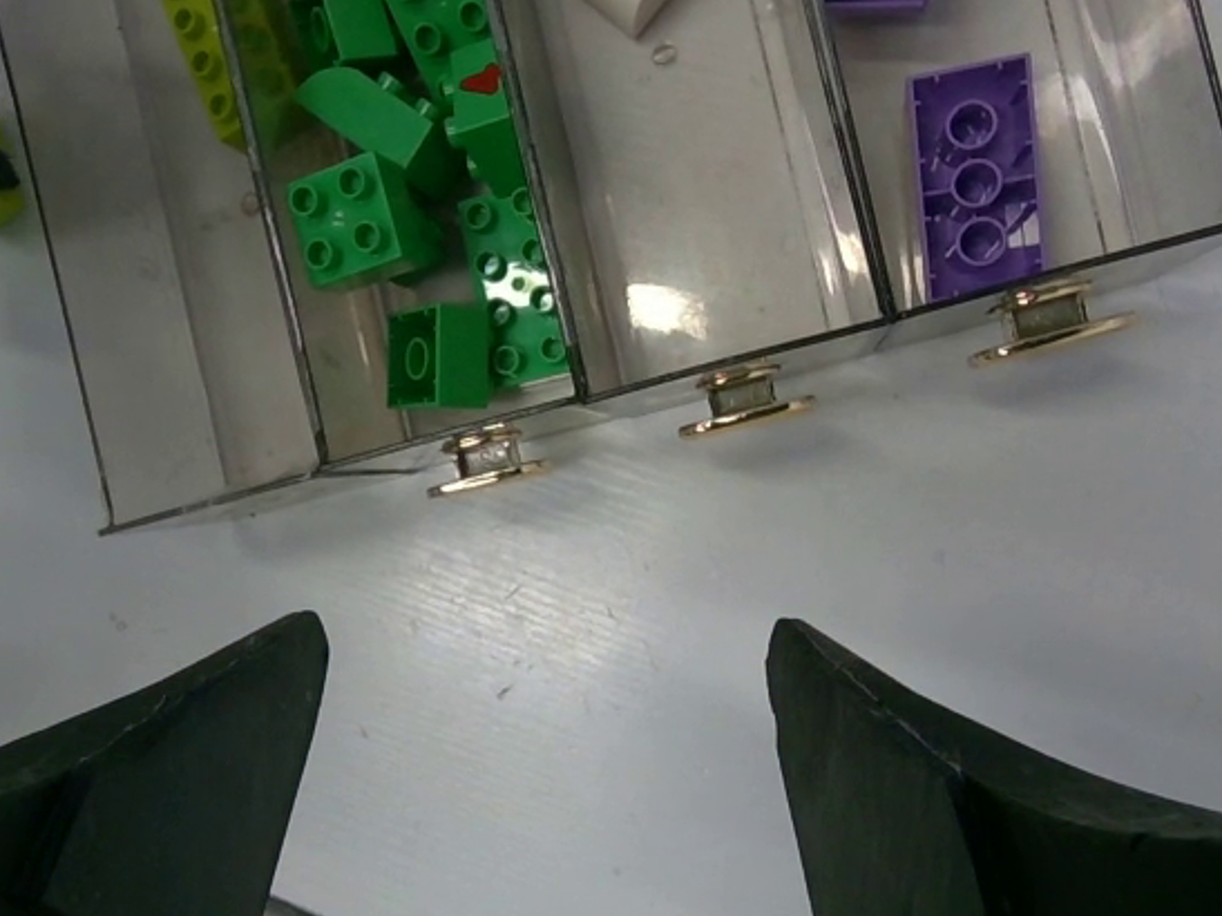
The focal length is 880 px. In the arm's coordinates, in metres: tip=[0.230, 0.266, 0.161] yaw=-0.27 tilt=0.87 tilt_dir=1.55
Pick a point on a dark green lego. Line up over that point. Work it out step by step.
Dark green lego: at (438, 342)
Where the gripper would land: (689, 568)
Gap right in the image ≈ -0.070 m
Gap up in the image ≈ 0.071 m
Image right, in the arm's axes = (cos(yaw), sin(yaw)) = (cos(-0.27), sin(-0.27)) = (0.964, -0.267)
Image up, in the arm's axes = (-sin(yaw), cos(yaw)) = (0.267, 0.964)
Move = gap right · image right + gap up · image up = -0.070 · (0.964, -0.267) + 0.071 · (0.267, 0.964) = (-0.049, 0.087) m
Goal = tip + move = (0.230, 0.266) + (-0.049, 0.087) = (0.181, 0.353) m
Distance to move = √((-0.049)² + 0.087²) = 0.100 m
Already lined up (within 0.02 m)? 0.100 ≥ 0.02, so no
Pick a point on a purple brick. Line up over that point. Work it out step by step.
Purple brick: at (975, 121)
Where the gripper would land: (689, 568)
Gap right in the image ≈ 0.083 m
Gap up in the image ≈ 0.128 m
Image right, in the arm's axes = (cos(yaw), sin(yaw)) = (cos(-0.27), sin(-0.27)) = (0.964, -0.267)
Image up, in the arm's axes = (-sin(yaw), cos(yaw)) = (0.267, 0.964)
Move = gap right · image right + gap up · image up = 0.083 · (0.964, -0.267) + 0.128 · (0.267, 0.964) = (0.114, 0.101) m
Goal = tip + move = (0.230, 0.266) + (0.114, 0.101) = (0.344, 0.367) m
Distance to move = √(0.114² + 0.101²) = 0.152 m
Already lined up (within 0.02 m)? 0.152 ≥ 0.02, so no
